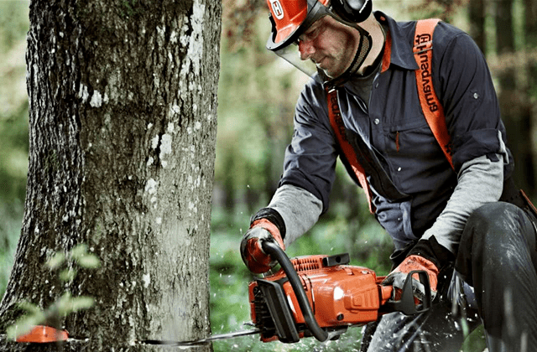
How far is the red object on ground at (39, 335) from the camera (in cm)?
372.1
